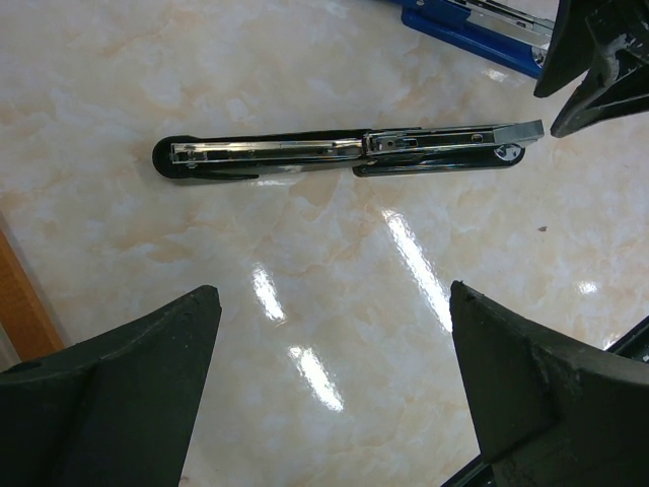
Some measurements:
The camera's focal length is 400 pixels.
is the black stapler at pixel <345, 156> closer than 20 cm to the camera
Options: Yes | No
No

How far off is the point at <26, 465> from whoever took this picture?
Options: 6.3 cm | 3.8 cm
6.3 cm

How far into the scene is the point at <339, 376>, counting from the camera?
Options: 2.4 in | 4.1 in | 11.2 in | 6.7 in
11.2 in

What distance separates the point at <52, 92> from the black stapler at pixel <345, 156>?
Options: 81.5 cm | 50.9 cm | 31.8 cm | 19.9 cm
19.9 cm

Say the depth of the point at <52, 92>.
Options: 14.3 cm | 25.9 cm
25.9 cm

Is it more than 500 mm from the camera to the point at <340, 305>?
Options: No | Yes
No

